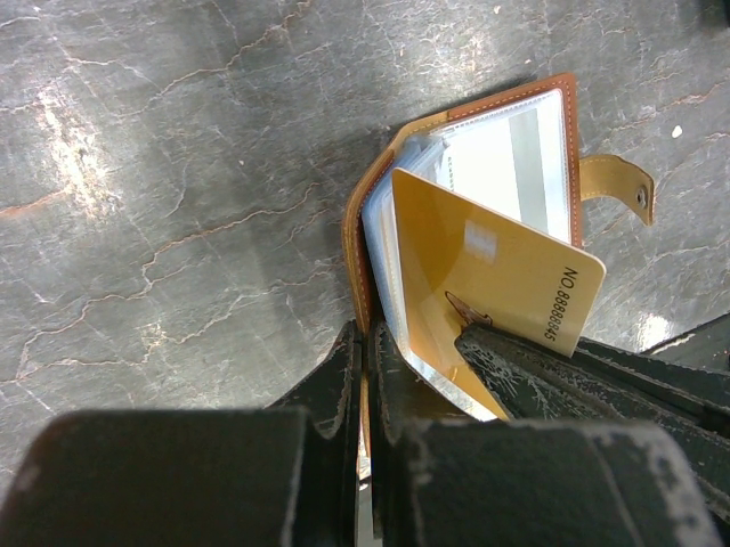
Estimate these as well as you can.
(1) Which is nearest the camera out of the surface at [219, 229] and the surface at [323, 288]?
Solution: the surface at [219, 229]
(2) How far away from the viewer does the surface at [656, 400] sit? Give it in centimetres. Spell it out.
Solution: nine centimetres
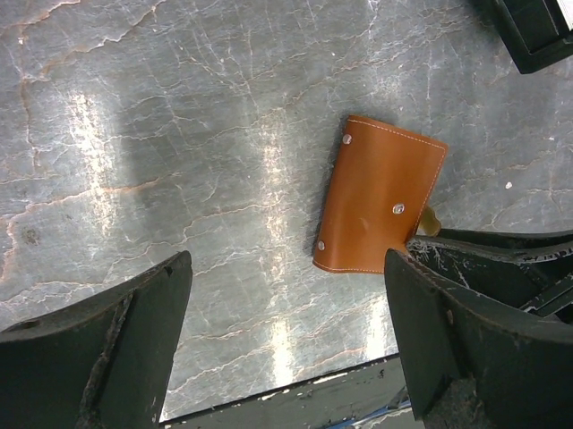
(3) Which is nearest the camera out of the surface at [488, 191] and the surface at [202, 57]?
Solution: the surface at [202, 57]
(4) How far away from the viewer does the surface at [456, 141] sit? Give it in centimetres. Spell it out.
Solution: twenty-seven centimetres
